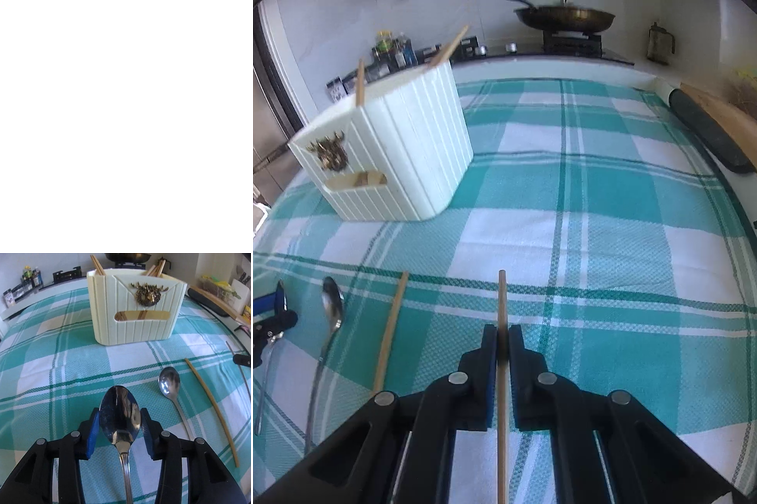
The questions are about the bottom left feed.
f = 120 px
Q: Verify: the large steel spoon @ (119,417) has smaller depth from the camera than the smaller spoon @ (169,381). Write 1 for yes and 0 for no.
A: 1
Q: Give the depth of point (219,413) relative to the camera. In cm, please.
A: Maybe 14cm.
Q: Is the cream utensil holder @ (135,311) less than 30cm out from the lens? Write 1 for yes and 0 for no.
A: 1
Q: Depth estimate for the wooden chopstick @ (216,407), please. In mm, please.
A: The depth is 150mm.
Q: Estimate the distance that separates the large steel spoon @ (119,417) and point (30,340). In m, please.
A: The distance is about 0.29m.
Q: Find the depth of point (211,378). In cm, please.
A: Roughly 18cm.
